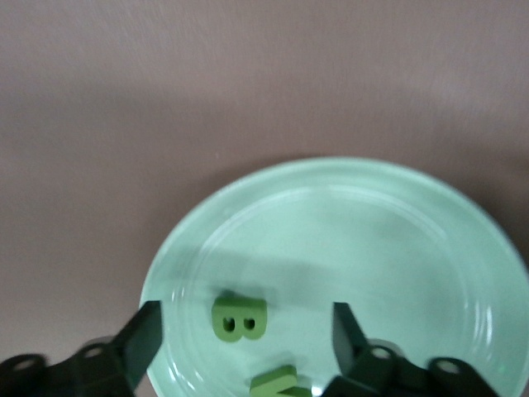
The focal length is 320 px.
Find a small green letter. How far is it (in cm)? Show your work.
Location: (240, 318)
Edges: (212, 320), (266, 320)
Size in pixels = 266 - 212 = 54 px
Physical size: about 3.0 cm
Distance from the camera = focal length * physical size / size in pixels = 320 * 3.0 / 54 = 17.8 cm
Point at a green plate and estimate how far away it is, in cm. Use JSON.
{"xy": [306, 235], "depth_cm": 17.1}
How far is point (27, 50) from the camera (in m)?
0.160
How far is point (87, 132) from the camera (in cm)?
16.9
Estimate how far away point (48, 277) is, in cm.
19.6
